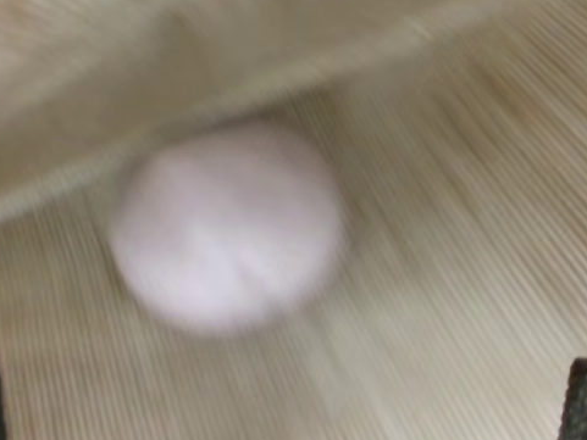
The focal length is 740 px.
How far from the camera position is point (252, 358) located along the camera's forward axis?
252mm

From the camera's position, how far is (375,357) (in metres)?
0.247

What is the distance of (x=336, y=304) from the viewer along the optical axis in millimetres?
252

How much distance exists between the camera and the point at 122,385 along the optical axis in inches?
10.09
